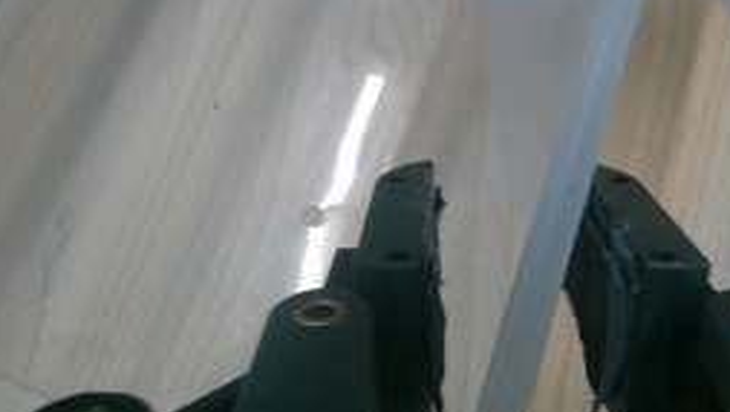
Operator: Distance from camera: which is greater, point (460, 214) or point (321, 38)? Answer in a sentence.
Robot: Point (321, 38), it's more distant.
Operator: distance camera point (203, 289)
Answer in meters. Tell me briefly.
Robot: Looks like 0.188 metres.
Operator: Depth of point (53, 283) from the viewer (meters)? Tell me briefly.
Robot: Roughly 0.202 metres.
Operator: Quick one: depth of point (157, 272) (meters)? Tell me briefly.
Robot: About 0.194 metres from the camera.
Operator: How far is point (460, 214) from point (157, 272) (meters)? Answer in a sentence.
Robot: It's about 0.091 metres.
Operator: how far away is point (53, 237) from the camera in this shot
Answer in meters. Tell me briefly.
Robot: Close to 0.208 metres.
